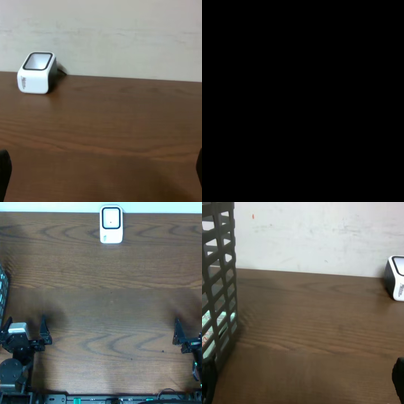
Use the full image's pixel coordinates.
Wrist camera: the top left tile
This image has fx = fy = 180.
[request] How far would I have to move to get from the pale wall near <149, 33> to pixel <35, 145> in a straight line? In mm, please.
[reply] 419 millimetres
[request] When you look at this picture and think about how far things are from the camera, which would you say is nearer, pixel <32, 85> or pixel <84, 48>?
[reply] pixel <32, 85>
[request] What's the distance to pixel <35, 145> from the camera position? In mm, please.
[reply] 334 millimetres
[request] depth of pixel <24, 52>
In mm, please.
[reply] 603 millimetres
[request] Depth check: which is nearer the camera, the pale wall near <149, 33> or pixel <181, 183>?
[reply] pixel <181, 183>
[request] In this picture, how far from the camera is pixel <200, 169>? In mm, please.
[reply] 92 millimetres
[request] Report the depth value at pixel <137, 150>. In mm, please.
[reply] 320 millimetres
